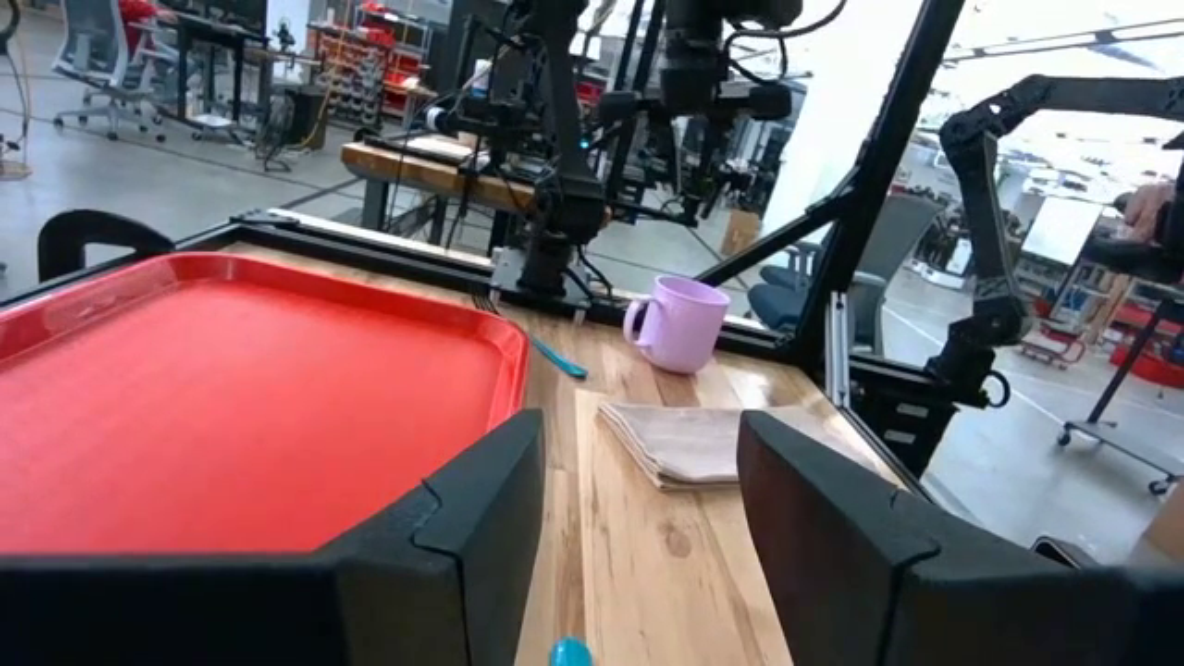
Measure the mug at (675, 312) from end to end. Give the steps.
Real size ≈ 10.8 cm
Edge pixels: (658, 365), (688, 277)
Apparent size = sqrt((688 - 658)^2 + (365 - 277)^2) = 93 px
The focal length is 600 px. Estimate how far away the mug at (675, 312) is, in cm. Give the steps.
Depth = focal length * real size / apparent size = 600 * 10.8 / 93 = 69.7 cm
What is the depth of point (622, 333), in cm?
74.8
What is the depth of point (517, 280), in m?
0.757
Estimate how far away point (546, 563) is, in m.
0.343
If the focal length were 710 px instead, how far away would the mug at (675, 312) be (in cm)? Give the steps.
Depth = focal length * real size / apparent size = 710 * 10.8 / 93 = 82.5 cm
